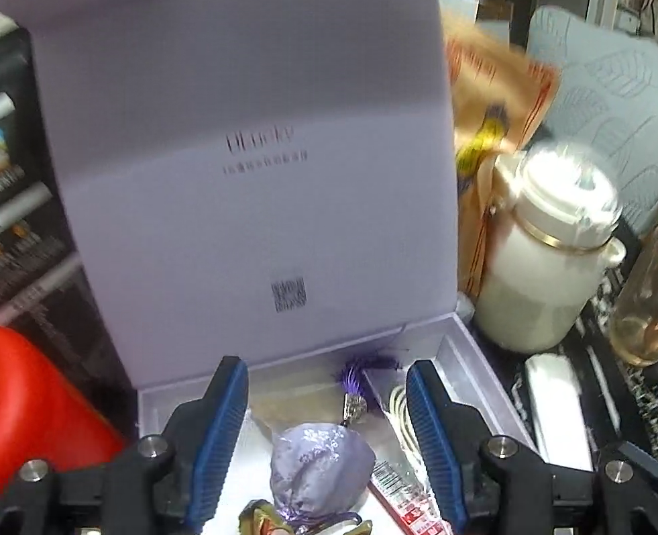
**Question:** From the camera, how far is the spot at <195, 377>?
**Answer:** Around 9.6 inches.

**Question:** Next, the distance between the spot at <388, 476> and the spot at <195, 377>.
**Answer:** My estimate is 5.5 inches.

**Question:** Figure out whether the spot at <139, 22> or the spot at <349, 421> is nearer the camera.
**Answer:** The nearer one is the spot at <139, 22>.

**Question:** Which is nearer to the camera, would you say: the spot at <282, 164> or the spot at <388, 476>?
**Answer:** The spot at <282, 164>, it seems.

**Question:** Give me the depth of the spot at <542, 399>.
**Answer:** Somewhere near 10.3 inches.

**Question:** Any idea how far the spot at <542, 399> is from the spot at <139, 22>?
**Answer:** The distance is about 13.6 inches.

